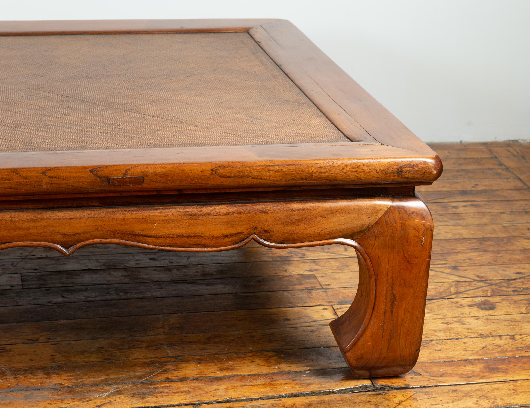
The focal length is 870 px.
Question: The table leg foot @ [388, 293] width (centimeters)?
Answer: 11.9 cm

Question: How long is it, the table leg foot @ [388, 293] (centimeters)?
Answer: 32.0 cm

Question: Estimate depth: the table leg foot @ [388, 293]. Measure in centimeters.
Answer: 151.5 cm

